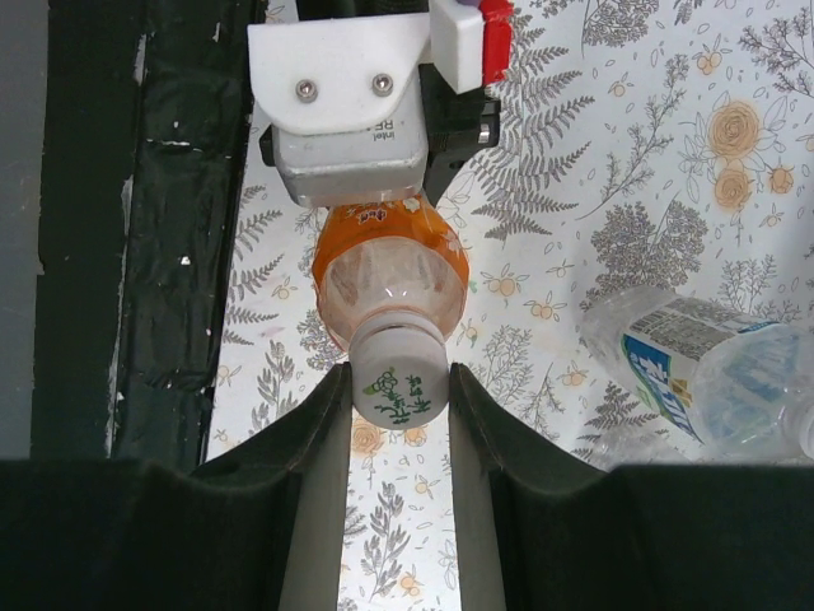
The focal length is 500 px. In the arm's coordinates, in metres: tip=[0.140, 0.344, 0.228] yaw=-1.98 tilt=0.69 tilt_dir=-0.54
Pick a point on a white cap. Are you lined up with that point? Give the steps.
White cap: at (400, 369)
Where the gripper would land if lowered vertically: (375, 281)
Error right in the image: about -0.001 m
Error up in the image: about 0.002 m
Image right, in the arm's axes = (cos(yaw), sin(yaw)) = (cos(-1.98), sin(-1.98)) = (-0.398, -0.917)
Image up, in the arm's axes = (-sin(yaw), cos(yaw)) = (0.917, -0.398)
Move = error right * image right + error up * image up = -0.001 * (-0.398, -0.917) + 0.002 * (0.917, -0.398) = (0.002, 0.000) m
New position = tip + move = (0.140, 0.344) + (0.002, 0.000) = (0.142, 0.344) m
Length of the move = sqrt(0.002^2 + 0.000^2) = 0.002 m
Lined up (within 0.02 m)? 0.002 < 0.02, so yes
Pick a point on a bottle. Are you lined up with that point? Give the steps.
Bottle: at (391, 266)
Where the gripper would land if lowered vertically: (375, 281)
Error right in the image: about -0.001 m
Error up in the image: about 0.029 m
Image right, in the arm's axes = (cos(yaw), sin(yaw)) = (cos(-1.98), sin(-1.98)) = (-0.398, -0.917)
Image up, in the arm's axes = (-sin(yaw), cos(yaw)) = (0.917, -0.398)
Move = error right * image right + error up * image up = -0.001 * (-0.398, -0.917) + 0.029 * (0.917, -0.398) = (0.027, -0.011) m
New position = tip + move = (0.140, 0.344) + (0.027, -0.011) = (0.167, 0.333) m
Length of the move = sqrt(0.027^2 + (-0.011)^2) = 0.029 m
Lined up (within 0.02 m)? 0.029 >= 0.02, so no
